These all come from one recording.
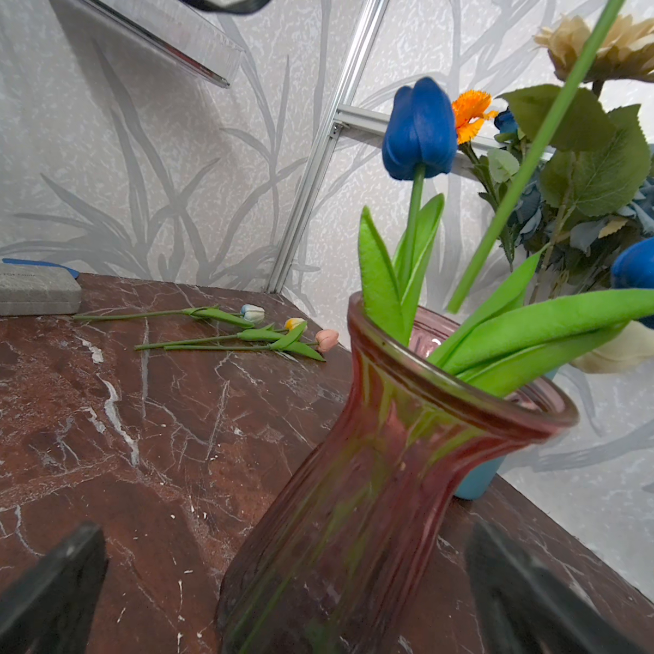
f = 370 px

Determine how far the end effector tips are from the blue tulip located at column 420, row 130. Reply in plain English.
My estimate: 17.9 centimeters.
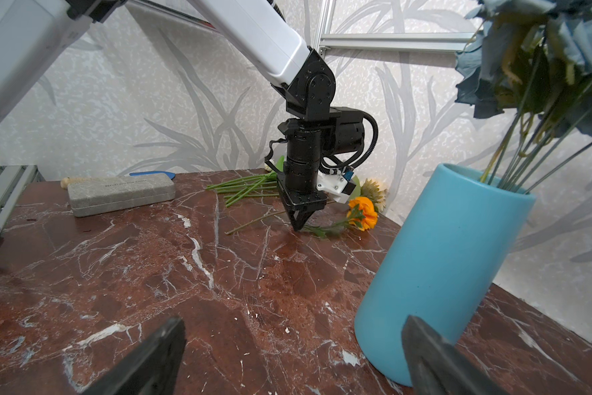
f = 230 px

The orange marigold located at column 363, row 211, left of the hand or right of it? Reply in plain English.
Right, as far as I can tell.
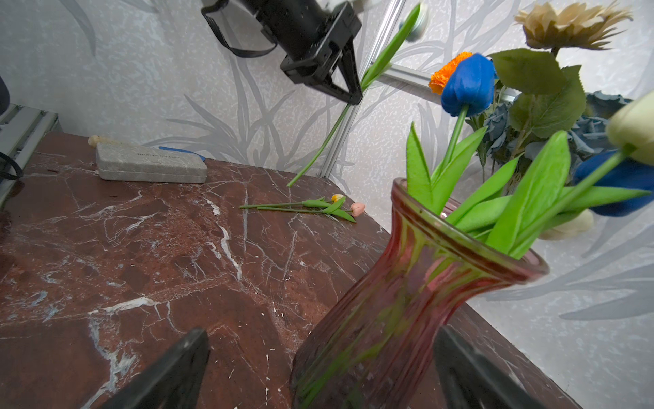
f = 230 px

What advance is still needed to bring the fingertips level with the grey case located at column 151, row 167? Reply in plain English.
32.8 centimeters in the pointing direction.
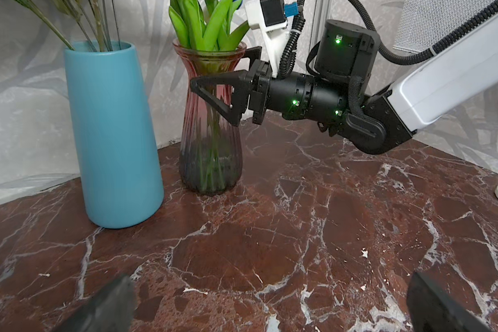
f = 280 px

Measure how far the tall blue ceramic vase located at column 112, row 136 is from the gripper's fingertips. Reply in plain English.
It measures 28.9 centimeters.
